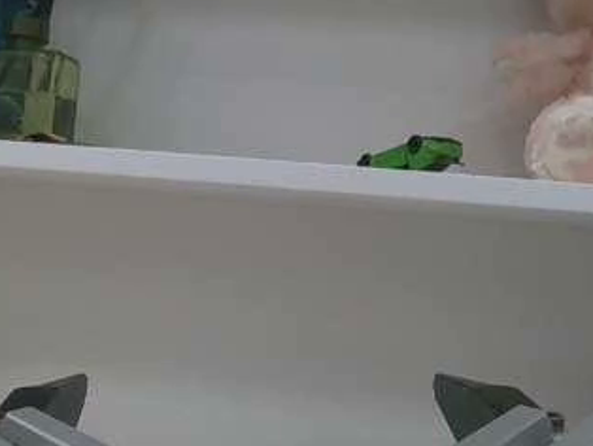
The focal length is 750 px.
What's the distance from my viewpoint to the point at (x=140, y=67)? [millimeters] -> Around 731 mm.
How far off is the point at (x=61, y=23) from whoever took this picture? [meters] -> Around 0.734 m.
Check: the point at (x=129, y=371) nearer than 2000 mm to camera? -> Yes.
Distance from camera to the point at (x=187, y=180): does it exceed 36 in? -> No.
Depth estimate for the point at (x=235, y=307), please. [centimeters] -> Around 72.5 cm.
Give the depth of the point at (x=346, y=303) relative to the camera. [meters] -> Around 0.722 m.
